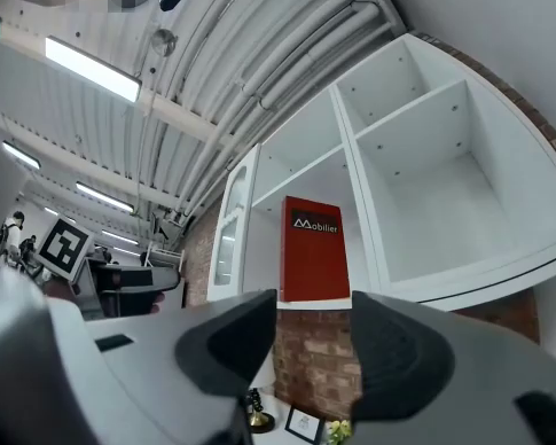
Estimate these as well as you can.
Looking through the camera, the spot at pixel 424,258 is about 33.8cm away.
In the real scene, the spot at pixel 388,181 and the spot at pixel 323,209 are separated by 20.2cm, point to point.
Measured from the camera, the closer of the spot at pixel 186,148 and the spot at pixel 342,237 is the spot at pixel 342,237.
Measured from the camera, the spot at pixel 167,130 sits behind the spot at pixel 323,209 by 139.6cm.
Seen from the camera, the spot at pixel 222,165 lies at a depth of 185.3cm.
